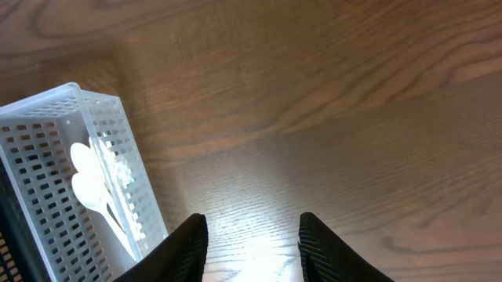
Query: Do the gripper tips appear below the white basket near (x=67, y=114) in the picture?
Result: Yes.
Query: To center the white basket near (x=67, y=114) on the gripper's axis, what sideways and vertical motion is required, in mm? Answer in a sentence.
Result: It's 262 mm to the left and 46 mm down in the gripper's frame.
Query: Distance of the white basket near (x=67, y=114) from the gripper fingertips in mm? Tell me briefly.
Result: The white basket lies roughly 379 mm from the fingertips.
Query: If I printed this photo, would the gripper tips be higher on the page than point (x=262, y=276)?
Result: Yes.
